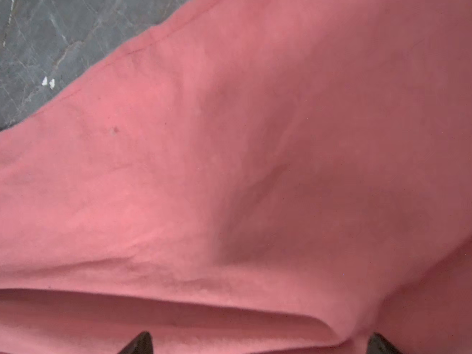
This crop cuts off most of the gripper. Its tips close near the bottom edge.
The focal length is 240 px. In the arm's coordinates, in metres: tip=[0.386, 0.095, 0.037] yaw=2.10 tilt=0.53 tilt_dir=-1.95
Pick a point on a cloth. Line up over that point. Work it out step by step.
Cloth: at (317, 169)
Where the gripper would land: (279, 307)
Gap right in the picture ~ 0.019 m
Gap up in the picture ~ 0.066 m
Picture right, in the arm's axes = (cos(yaw), sin(yaw)) = (cos(2.10), sin(2.10)) = (-0.505, 0.863)
Picture up, in the arm's axes = (-sin(yaw), cos(yaw)) = (-0.863, -0.505)
Move = gap right * picture right + gap up * picture up = 0.019 * (-0.505, 0.863) + 0.066 * (-0.863, -0.505) = (-0.067, -0.017) m
New position = tip + move = (0.386, 0.095) + (-0.067, -0.017) = (0.319, 0.078) m
Length of the move = sqrt((-0.067)**2 + (-0.017)**2) = 0.069 m
Already lined up (within 0.02 m)? 0.069 >= 0.02, so no
